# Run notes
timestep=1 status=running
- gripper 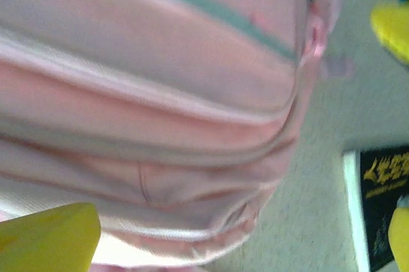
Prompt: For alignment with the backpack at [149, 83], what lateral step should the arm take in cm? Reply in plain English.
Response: Looks like 4.9 cm to the left.

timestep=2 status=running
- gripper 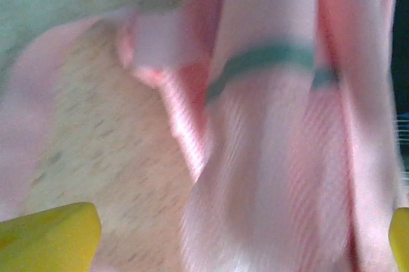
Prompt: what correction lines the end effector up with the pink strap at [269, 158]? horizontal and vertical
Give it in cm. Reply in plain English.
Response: Adjust 0.9 cm to the right and 1.0 cm up.

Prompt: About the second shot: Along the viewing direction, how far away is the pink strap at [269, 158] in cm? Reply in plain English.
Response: 10.7 cm, roughly.

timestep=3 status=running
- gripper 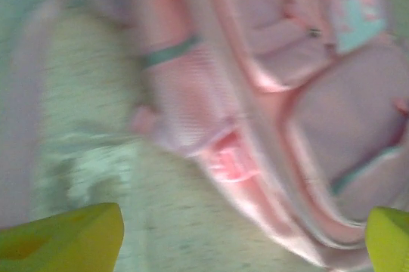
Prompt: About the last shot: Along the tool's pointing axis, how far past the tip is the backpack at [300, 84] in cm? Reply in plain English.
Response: Roughly 19.5 cm ahead of the tips.

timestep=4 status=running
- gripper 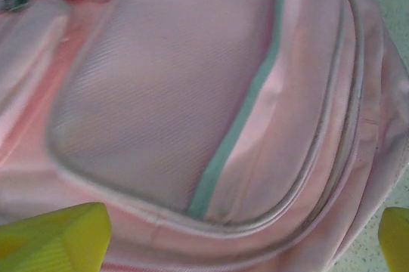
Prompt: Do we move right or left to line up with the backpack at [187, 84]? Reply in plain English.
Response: left

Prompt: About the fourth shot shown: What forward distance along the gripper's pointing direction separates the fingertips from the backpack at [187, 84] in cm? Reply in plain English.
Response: Something like 9.5 cm.

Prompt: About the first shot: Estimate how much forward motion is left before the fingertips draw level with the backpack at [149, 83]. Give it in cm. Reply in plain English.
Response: It's 7.4 cm.

